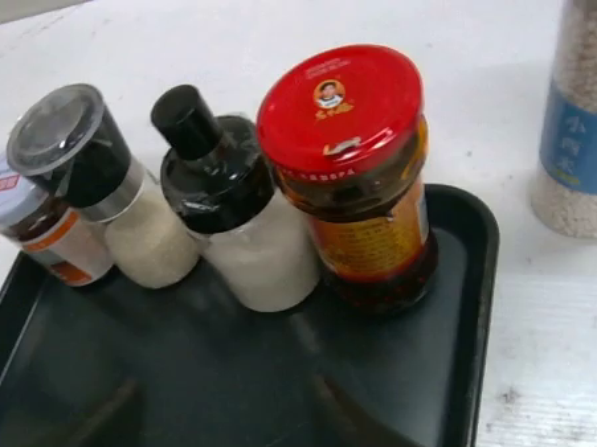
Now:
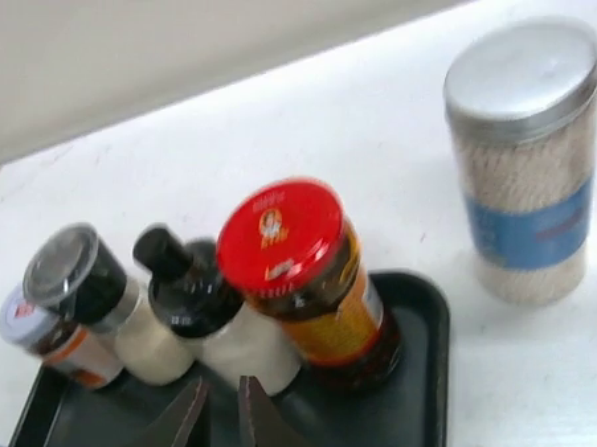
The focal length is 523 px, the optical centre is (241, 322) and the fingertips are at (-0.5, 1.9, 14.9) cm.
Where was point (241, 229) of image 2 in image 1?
[291, 97]
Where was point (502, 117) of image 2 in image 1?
out of view
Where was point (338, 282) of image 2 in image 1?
[399, 178]
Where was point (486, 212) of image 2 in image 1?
[581, 114]
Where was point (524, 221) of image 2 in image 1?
out of view
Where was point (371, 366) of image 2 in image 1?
[403, 288]
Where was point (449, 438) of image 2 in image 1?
[484, 375]
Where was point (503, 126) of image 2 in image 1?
out of view
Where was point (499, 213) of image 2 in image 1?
out of view
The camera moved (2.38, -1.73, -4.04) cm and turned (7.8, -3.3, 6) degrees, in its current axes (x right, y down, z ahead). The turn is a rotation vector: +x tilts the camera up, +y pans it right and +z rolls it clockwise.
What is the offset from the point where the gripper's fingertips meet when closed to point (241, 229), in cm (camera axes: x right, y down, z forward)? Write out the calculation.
Same point in image 1: (291, 97)
Lens distortion: small
Without the rotation = (291, 97) rotated by (-7.8, 3.3, -6) degrees = (299, 171)
Parallax in x = 299 − 241 = 58 px
Pixels from centre = 299 − 241 = 58 px
Depth = (focal length × move right − pixels from centre × move ahead) ÷ parallax = (523 × 2.38 − 58 × (-4.04)) ÷ 58 = (1244.74 − (-234.32)) ÷ 58 = 1479.06 ÷ 58 = 25.5 cm
Right of the camera = (x − centre x) × depth ÷ focal length = (241 − 241) × 25.5 ÷ 523 = 0.0 cm
Down from the camera = (y − centre y) × depth ÷ focal length = (229 − 322) × 25.5 ÷ 523 = -4.5 cm
Offset = (right, down, depth) − fingertips = (0.0, -4.5, 25.5) − (-0.5, 1.9, 14.9) = (0.5, -6.4, 10.6) cm
Between the fingers? no
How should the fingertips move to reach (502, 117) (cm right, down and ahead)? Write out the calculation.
Same point in image 1: out of view, so can't triangulate
Depth by eye ≈ 20.5 cm
Right of the camera ≈ 10.4 cm
Down from the camera ≈ -8.1 cm
Offset = (right, down, depth) − fingertips = (10.4, -8.1, 20.5) − (-0.5, 1.9, 14.9) = (10.9, -10.0, 5.6) cm
Between the fingers? no
